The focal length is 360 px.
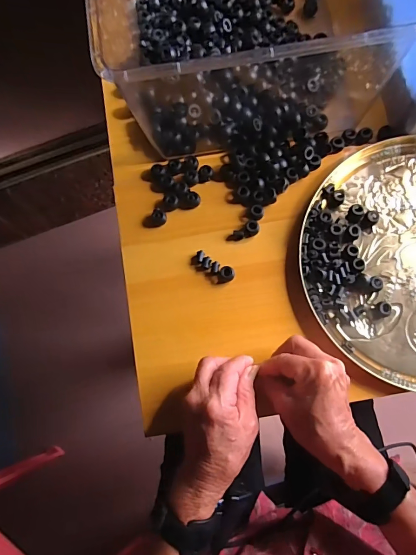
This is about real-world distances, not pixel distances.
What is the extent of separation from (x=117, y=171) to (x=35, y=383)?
86.2 centimetres

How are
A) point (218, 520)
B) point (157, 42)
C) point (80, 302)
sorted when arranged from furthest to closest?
point (80, 302) > point (157, 42) > point (218, 520)

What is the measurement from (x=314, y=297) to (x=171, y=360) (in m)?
0.173

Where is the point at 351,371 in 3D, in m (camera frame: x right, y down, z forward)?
(0.156, 0.103, 0.368)

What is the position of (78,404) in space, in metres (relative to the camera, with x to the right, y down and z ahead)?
(-0.424, 0.431, 1.180)

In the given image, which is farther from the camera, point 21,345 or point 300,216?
point 21,345

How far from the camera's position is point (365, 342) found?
0.382m

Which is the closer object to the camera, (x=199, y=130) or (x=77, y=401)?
(x=199, y=130)

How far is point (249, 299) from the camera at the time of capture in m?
0.412

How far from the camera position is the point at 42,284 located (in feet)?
3.594

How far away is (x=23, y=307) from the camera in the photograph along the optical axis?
1.054 metres

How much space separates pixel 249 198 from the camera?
43.5cm

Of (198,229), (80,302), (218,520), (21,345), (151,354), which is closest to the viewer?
(218,520)

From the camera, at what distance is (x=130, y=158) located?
47.4cm

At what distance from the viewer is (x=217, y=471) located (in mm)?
295

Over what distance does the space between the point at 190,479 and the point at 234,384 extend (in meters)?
0.095

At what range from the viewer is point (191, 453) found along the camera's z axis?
316 mm

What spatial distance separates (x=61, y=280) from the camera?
1130mm

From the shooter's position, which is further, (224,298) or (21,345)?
(21,345)

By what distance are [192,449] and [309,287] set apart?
21.2 centimetres

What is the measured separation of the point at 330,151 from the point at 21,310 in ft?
3.068

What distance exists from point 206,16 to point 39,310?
2.881 ft

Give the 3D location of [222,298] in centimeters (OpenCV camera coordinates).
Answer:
(1.9, 2.9, 41.2)
